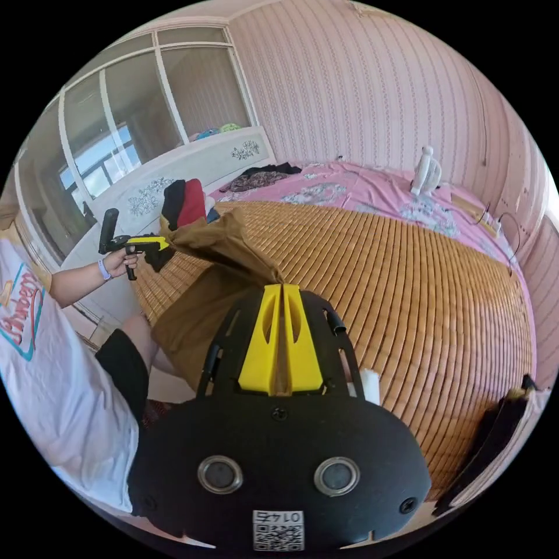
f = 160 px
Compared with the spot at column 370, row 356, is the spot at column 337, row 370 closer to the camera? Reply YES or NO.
YES
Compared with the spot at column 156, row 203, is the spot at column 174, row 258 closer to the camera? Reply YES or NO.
YES
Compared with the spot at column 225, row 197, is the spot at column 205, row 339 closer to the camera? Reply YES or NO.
YES
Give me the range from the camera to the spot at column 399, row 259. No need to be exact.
approximately 39 centimeters
